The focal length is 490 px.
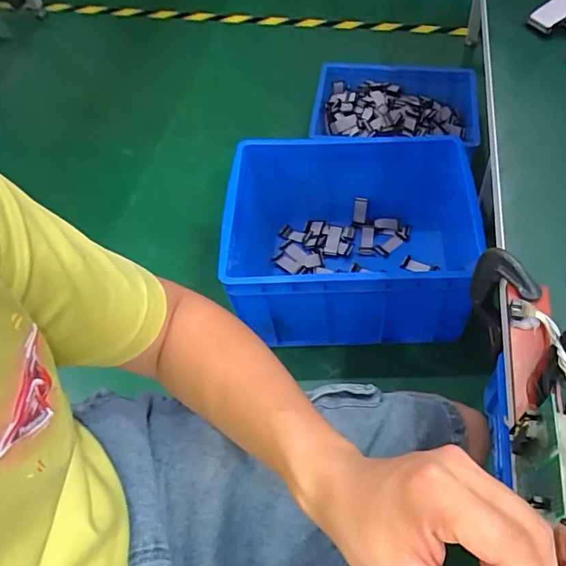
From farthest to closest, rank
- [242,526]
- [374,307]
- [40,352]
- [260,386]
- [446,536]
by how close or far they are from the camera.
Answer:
[374,307], [242,526], [260,386], [40,352], [446,536]

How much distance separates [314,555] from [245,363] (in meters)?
0.249

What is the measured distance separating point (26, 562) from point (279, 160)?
1.130 meters

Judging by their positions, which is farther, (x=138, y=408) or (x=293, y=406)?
(x=138, y=408)

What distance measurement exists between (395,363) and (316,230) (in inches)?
17.82

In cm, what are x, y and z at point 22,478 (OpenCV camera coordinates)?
(-13.8, 10.6, 29.0)

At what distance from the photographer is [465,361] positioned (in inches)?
44.82

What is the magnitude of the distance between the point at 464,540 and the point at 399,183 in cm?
118.4

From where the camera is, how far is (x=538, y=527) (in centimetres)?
21.9

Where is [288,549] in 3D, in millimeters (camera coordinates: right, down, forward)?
(8, 256, 472)

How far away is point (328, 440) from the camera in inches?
12.26

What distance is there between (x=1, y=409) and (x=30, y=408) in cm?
2.5

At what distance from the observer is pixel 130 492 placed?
1.371ft

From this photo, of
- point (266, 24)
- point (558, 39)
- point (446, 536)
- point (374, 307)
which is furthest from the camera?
point (266, 24)

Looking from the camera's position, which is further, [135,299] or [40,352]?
[135,299]

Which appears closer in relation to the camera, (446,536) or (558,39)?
(446,536)

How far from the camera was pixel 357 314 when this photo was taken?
1084mm

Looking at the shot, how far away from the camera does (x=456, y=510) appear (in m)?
0.218

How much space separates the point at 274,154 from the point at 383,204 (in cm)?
33.7

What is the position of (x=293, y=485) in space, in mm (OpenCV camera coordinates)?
(8, 122, 297)

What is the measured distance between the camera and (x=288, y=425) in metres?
0.322

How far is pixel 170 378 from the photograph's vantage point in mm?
416

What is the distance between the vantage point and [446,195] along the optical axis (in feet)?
4.133
